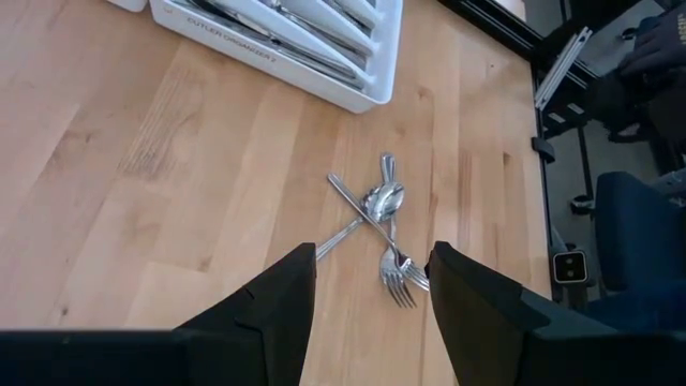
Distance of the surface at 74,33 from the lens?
approximately 30.7 cm
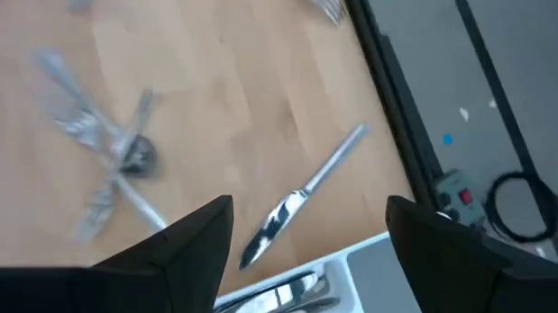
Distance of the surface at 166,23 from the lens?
approximately 33.7 cm
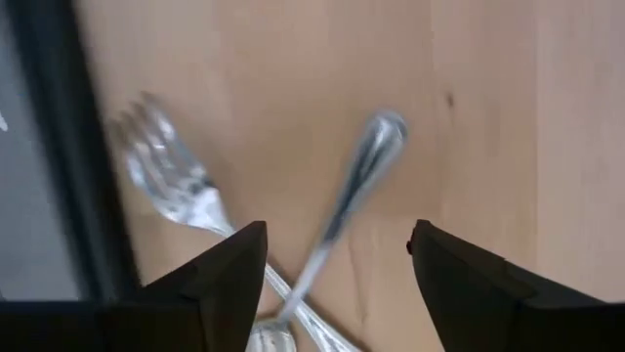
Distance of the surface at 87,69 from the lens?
approximately 15.1 cm
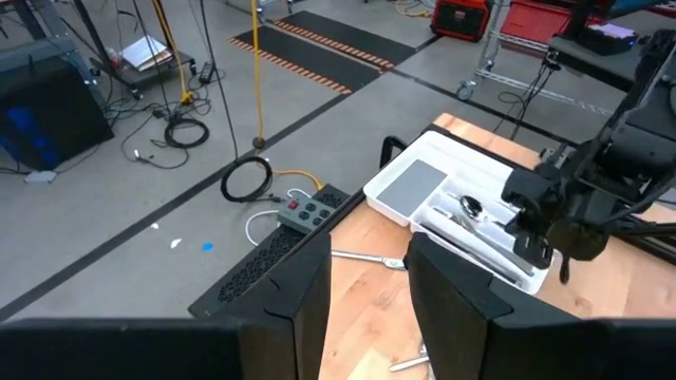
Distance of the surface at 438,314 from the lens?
approximately 8.2 cm
